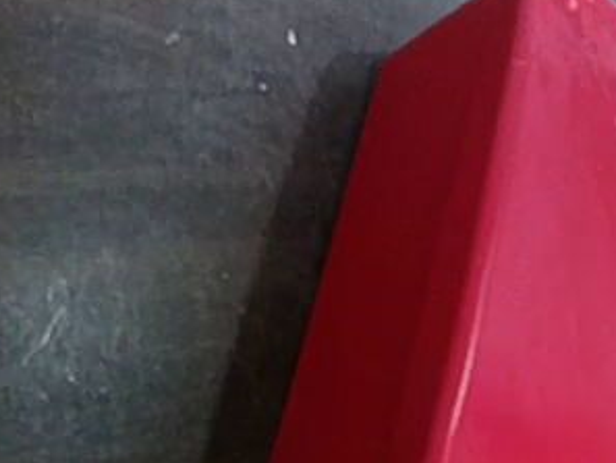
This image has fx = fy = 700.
Prompt: Between pixel (x=90, y=383) and pixel (x=164, y=187), how much farther out is the latter, in mm? Reply in plain English.
Response: Roughly 22 mm farther from the camera.

Prompt: Between pixel (x=590, y=289) and pixel (x=480, y=13), how much farther out is the latter, in mm? Reply in plain English.
Response: Roughly 29 mm farther from the camera.

Prompt: Between pixel (x=550, y=360) and pixel (x=588, y=127), how much farther out is the latter, in mm? Reply in plain English.
Response: Roughly 24 mm farther from the camera.

